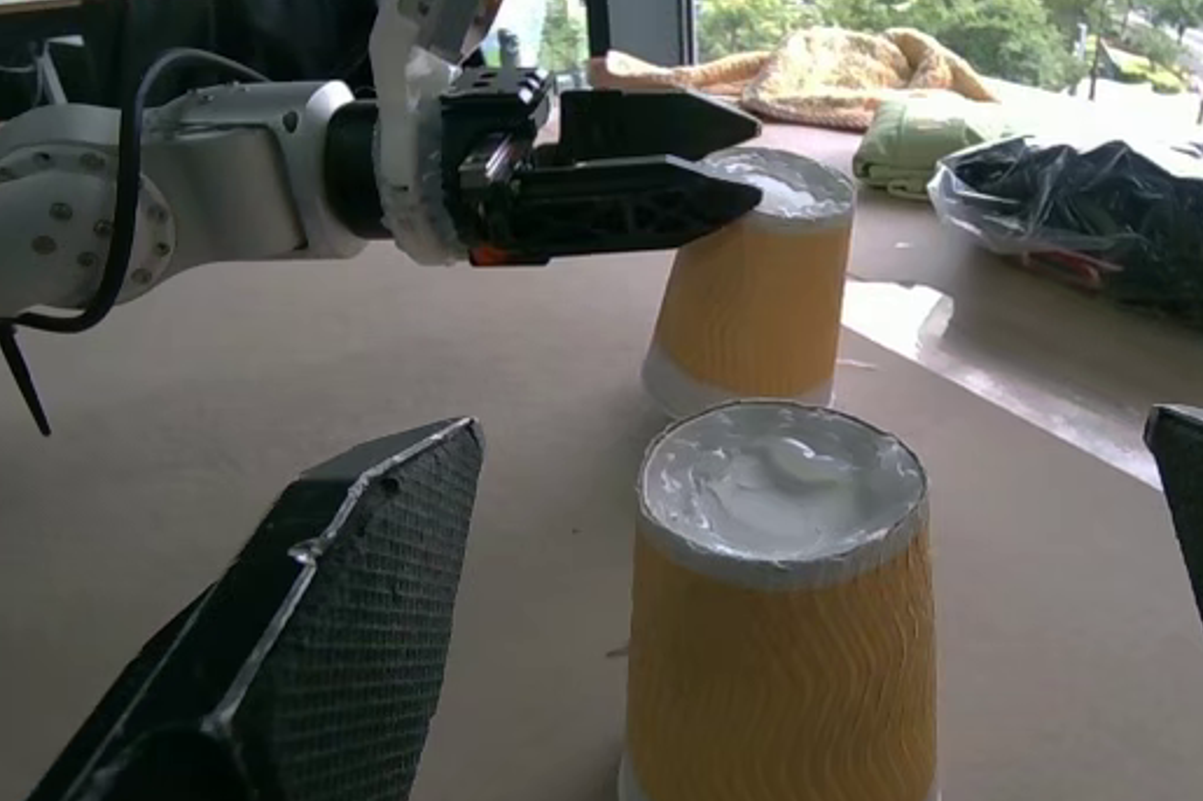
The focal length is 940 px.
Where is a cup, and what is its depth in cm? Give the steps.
Location: (779, 762)
Edge pixels: (631, 651), (933, 651)
Size in pixels = 933 − 631 = 302 px
Physical size ≈ 5.8 cm
Depth = focal length × physical size ÷ size in pixels = 940 × 5.8 ÷ 302 = 18.1 cm
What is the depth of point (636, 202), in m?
0.284
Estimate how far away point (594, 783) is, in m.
0.208
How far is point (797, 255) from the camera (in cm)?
30.5
